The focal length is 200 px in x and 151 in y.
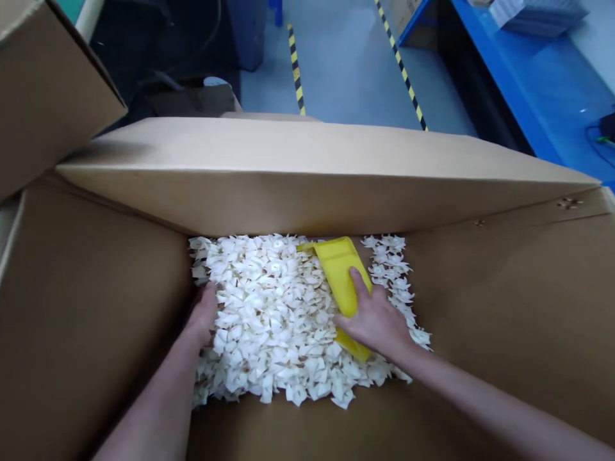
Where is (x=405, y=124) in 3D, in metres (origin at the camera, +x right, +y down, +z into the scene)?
(0.613, -0.893, 1.296)

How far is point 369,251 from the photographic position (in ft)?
1.834

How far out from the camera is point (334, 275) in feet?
1.097

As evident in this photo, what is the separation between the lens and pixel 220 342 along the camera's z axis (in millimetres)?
333

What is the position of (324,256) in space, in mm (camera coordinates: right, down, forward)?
(28, 57, 336)

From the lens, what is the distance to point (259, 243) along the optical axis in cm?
40.2

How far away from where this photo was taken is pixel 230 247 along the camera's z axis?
404mm

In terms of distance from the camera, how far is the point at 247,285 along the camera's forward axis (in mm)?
389

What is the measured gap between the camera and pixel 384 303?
32.0 cm

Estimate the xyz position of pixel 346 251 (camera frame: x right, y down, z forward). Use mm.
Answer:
(66, 46, 349)

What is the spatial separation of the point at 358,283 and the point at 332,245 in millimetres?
88

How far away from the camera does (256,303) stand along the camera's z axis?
0.344 m

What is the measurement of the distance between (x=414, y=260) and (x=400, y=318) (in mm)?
259

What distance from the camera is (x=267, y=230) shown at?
1.369 ft
